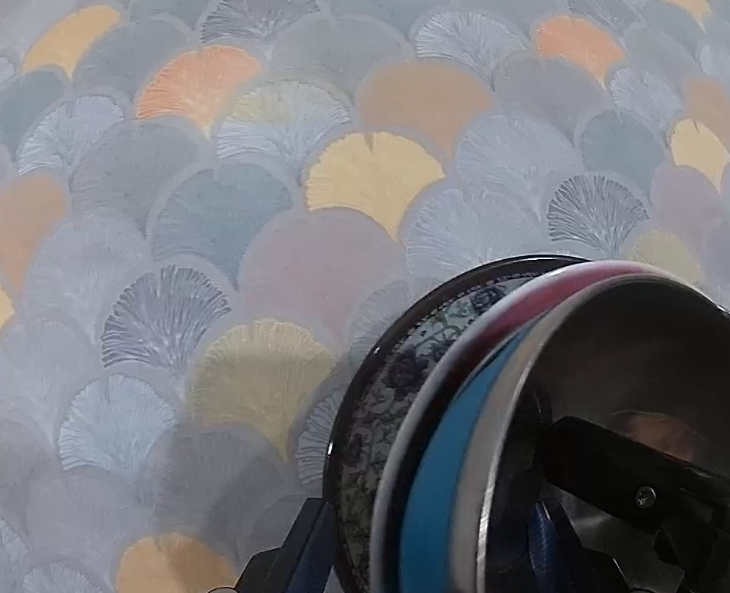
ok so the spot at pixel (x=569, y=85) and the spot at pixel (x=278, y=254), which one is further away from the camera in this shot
the spot at pixel (x=569, y=85)
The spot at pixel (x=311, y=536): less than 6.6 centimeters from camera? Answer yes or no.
no
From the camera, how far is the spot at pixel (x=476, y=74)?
19.9 centimeters
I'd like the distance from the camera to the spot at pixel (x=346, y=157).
18.6 centimeters
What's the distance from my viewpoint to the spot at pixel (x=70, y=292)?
16.7 centimeters
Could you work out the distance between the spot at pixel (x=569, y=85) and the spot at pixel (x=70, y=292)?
24.3 centimeters
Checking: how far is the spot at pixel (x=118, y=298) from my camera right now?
16.9 centimeters
